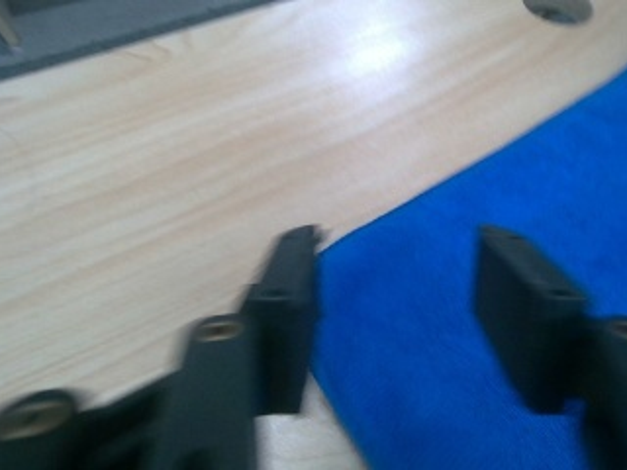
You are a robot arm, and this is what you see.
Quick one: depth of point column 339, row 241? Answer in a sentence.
The depth is 18.9 cm.

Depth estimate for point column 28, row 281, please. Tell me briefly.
Estimated at 18.6 cm.

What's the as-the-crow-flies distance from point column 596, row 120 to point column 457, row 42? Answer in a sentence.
My estimate is 9.6 cm.

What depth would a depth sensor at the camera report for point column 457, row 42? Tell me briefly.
About 25.9 cm from the camera.

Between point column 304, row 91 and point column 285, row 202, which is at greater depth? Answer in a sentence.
It would be point column 304, row 91.

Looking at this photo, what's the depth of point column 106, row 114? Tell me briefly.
23.3 cm.

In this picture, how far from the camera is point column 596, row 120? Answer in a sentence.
It's 22.1 cm away.

